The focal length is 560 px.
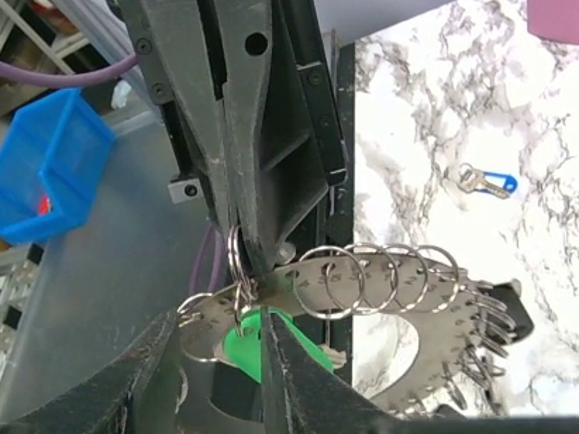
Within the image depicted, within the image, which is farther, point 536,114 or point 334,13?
point 334,13

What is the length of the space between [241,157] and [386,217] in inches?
17.01

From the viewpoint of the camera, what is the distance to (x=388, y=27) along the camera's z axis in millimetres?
777

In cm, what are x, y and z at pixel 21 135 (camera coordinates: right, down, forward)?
(-46.9, -14.3, 94.1)

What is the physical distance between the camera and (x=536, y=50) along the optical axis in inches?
24.64

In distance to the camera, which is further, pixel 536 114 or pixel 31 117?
pixel 31 117

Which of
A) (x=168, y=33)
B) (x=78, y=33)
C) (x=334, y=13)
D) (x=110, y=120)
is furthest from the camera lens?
(x=78, y=33)

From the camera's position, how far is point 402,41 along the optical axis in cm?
74.5

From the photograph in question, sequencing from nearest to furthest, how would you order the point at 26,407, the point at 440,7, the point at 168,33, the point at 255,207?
the point at 255,207
the point at 168,33
the point at 26,407
the point at 440,7

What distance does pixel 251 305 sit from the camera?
165 millimetres

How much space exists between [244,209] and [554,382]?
0.360 m

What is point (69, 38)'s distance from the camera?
8.504ft

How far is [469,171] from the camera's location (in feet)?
1.889

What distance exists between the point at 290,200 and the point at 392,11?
2.169 ft

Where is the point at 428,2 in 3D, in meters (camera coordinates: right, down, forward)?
(0.186, -0.289, 0.779)

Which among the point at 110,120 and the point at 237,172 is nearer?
the point at 237,172

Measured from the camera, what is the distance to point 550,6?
0.598 metres

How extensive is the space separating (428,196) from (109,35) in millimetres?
489

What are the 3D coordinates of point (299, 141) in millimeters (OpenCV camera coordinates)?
(3, -29, 217)

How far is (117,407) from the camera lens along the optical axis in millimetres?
79

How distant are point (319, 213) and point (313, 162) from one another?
0.416 m

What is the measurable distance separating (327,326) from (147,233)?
34.1cm

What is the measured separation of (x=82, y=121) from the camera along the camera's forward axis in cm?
90.3
